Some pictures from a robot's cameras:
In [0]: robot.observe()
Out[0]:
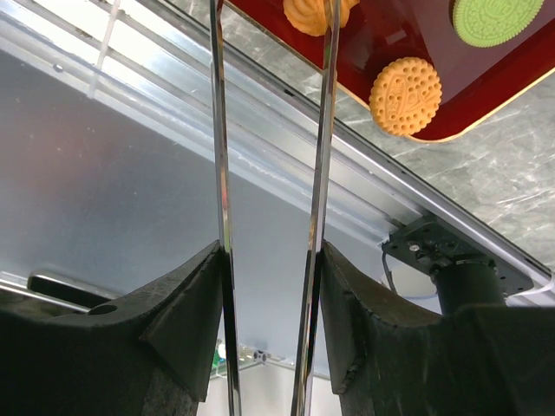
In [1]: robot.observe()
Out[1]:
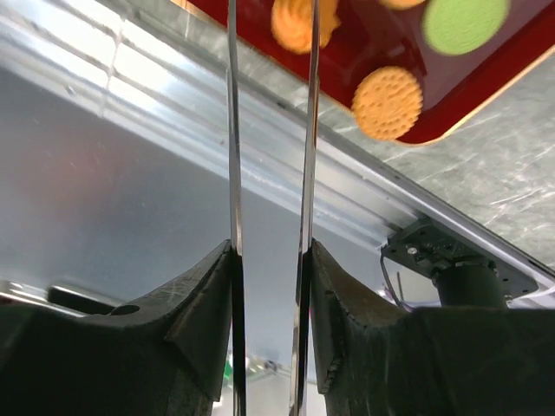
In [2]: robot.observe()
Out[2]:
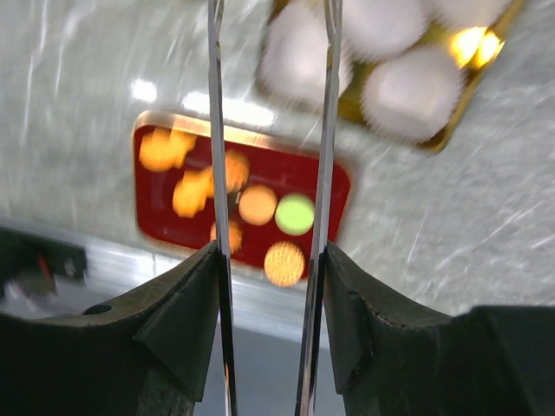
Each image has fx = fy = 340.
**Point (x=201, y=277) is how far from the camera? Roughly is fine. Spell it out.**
eleven centimetres

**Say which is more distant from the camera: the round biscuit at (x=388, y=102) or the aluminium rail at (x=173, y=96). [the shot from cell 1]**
the aluminium rail

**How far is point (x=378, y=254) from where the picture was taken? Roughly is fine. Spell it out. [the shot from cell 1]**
forty centimetres

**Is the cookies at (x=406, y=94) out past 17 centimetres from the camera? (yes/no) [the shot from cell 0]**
yes

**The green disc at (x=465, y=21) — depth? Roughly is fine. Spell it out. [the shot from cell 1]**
twenty centimetres

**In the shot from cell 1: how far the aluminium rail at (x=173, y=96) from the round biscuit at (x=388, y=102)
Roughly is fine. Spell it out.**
sixteen centimetres

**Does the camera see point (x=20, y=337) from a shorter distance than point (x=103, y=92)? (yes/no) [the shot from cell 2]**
yes

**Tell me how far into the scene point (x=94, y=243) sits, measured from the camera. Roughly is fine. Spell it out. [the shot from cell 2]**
forty-seven centimetres

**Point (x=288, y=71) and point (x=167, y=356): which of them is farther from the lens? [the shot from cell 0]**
point (x=288, y=71)

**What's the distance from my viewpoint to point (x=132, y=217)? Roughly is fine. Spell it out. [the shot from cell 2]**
forty-four centimetres

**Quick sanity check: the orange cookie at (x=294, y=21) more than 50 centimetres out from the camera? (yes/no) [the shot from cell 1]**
no

